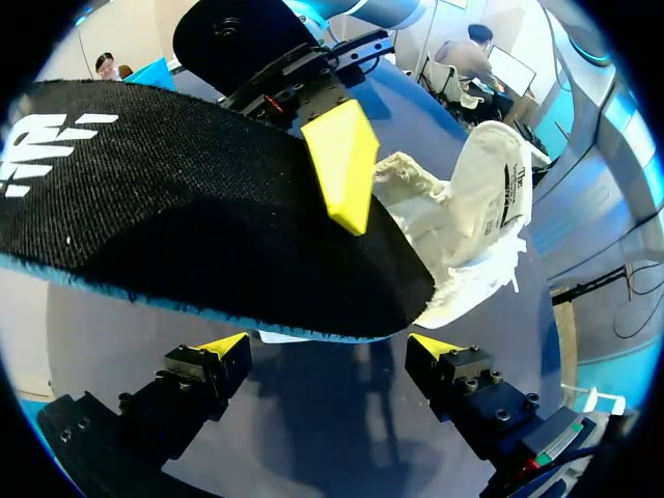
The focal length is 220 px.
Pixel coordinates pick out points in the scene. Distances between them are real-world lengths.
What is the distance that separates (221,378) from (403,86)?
23.63 inches

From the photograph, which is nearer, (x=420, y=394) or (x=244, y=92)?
(x=244, y=92)

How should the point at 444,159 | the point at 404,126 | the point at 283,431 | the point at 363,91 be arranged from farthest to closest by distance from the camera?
1. the point at 363,91
2. the point at 404,126
3. the point at 444,159
4. the point at 283,431

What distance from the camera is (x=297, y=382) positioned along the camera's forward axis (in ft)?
0.55

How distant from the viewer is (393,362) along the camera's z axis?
17.9 centimetres

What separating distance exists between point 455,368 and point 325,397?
0.470 feet

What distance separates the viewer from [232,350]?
0.280 feet

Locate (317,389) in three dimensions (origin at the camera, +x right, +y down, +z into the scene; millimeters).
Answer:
(-11, 119, 167)

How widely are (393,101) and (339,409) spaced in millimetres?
501

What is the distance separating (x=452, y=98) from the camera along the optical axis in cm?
130.9

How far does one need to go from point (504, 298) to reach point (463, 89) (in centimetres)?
188.0

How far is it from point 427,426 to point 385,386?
7.2 centimetres

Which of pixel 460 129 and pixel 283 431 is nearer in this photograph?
pixel 283 431

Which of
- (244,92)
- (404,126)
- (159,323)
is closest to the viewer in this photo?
(244,92)

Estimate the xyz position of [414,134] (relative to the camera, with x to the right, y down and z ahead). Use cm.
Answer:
(14.0, -19.9, 30.7)

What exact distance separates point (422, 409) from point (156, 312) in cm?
29.4

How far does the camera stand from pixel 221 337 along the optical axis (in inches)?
7.01

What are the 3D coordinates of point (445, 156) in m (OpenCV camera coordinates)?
(0.185, -0.158, 0.292)

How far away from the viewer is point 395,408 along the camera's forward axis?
0.16 m

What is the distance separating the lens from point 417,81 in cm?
142.9

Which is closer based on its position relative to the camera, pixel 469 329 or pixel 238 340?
pixel 238 340

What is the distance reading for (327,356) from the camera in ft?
0.59

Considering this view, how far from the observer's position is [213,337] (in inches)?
6.97
